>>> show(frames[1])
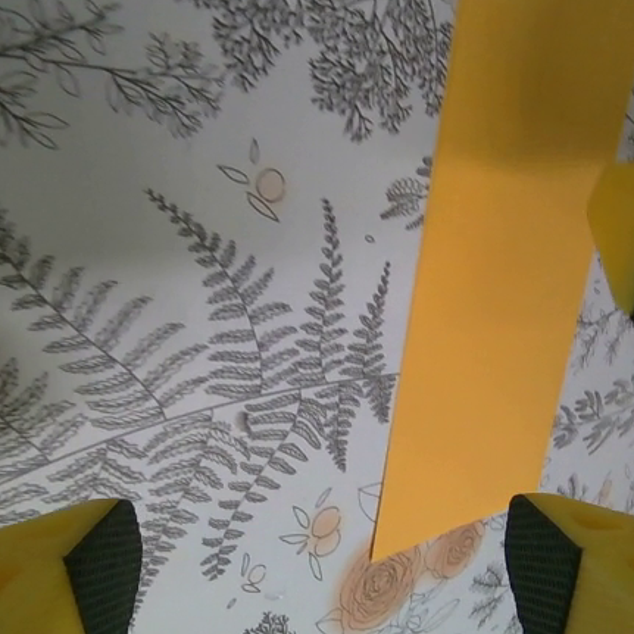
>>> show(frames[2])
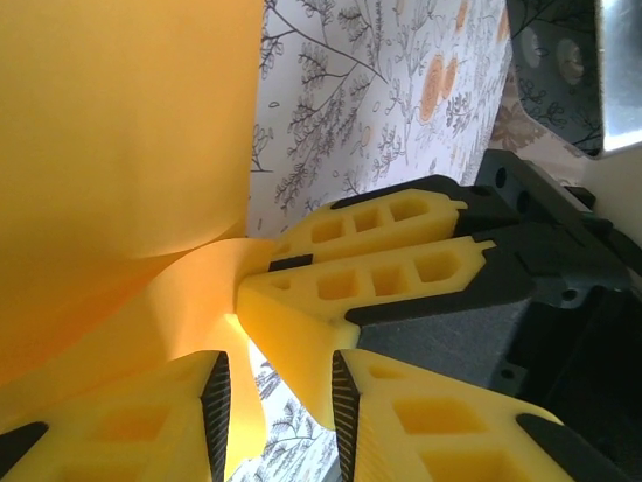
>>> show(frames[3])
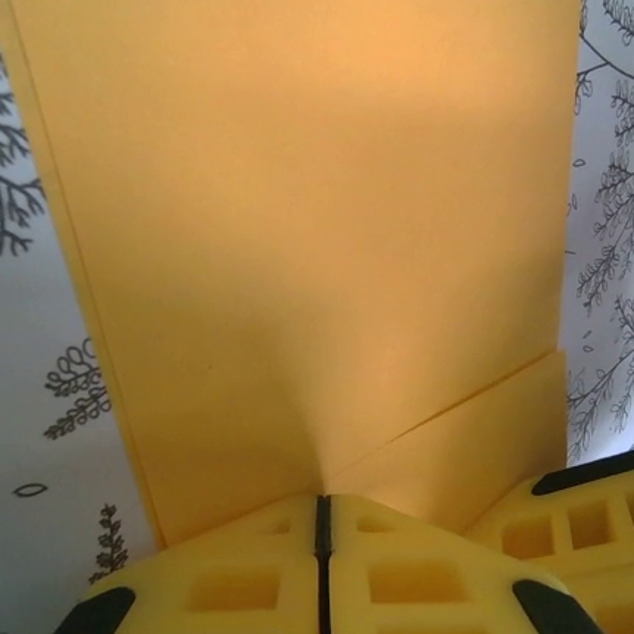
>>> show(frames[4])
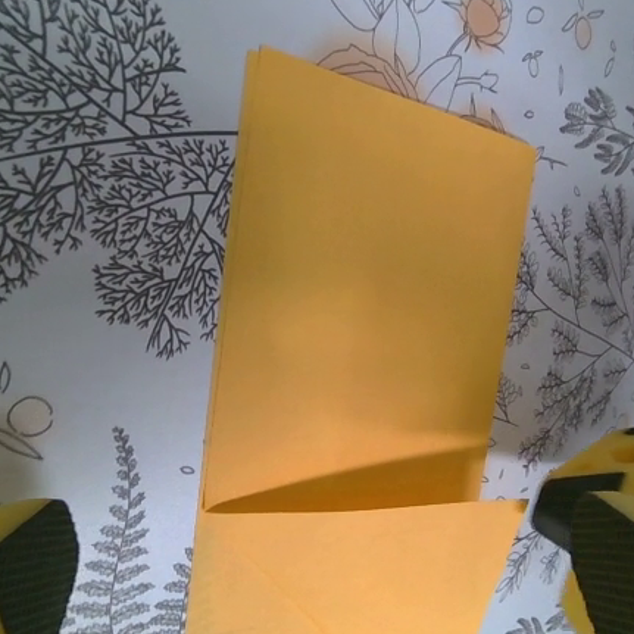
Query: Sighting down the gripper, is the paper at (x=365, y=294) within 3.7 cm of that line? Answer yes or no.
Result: Yes
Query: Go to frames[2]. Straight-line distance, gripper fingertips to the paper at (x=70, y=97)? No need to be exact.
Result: About 7 cm
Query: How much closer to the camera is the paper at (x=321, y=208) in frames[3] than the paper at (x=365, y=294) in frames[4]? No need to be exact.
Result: 6 cm
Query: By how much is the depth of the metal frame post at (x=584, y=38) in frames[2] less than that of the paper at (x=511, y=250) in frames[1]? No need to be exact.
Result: 10 cm
